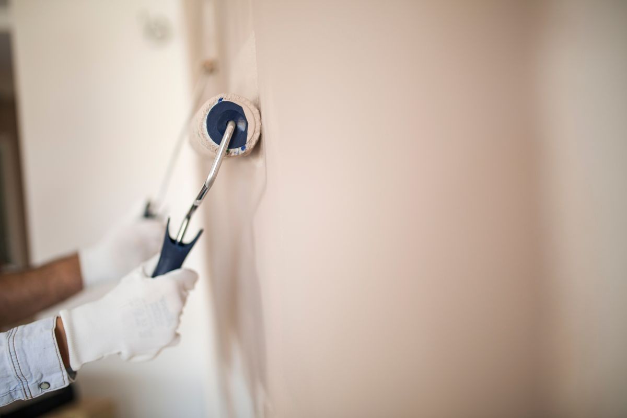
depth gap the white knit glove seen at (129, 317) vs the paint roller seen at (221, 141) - 3.8 inches
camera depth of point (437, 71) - 15.8 inches
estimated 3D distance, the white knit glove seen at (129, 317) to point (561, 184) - 20.4 inches
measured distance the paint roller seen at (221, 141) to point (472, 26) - 11.1 inches
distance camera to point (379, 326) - 15.6 inches
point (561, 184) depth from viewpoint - 16.4 inches
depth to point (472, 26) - 15.9 inches
